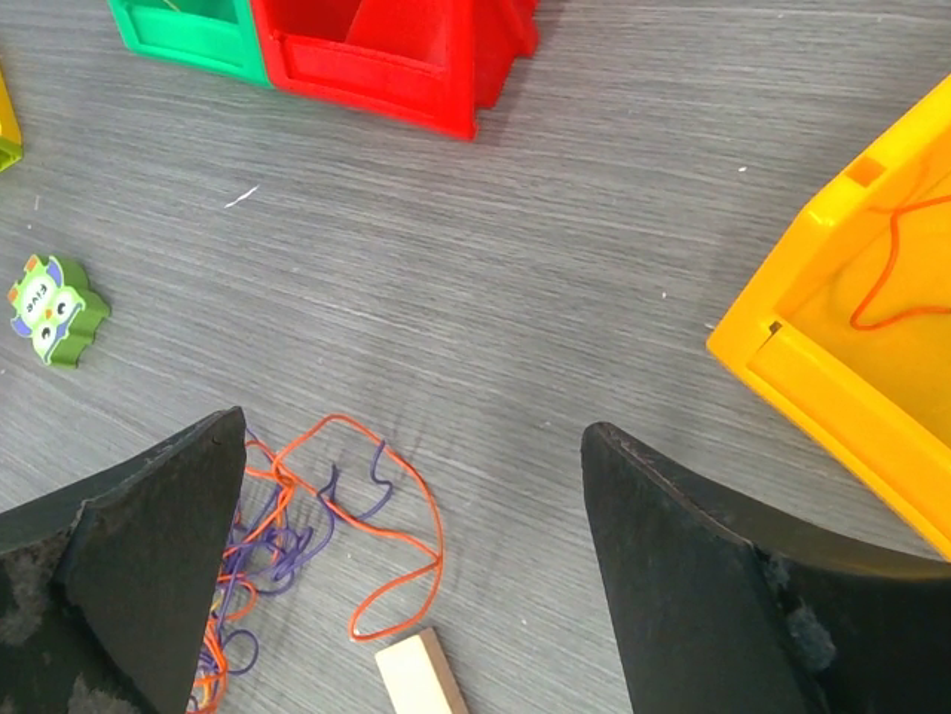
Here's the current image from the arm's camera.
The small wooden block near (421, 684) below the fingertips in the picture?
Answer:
Yes.
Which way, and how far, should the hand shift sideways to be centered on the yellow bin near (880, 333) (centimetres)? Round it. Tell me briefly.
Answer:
16 cm right, roughly.
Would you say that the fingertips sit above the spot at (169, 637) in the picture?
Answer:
Yes.
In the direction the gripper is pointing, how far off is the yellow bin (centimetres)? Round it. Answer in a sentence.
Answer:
I'd say 7 cm.
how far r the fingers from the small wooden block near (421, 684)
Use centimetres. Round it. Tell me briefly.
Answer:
Something like 16 cm.
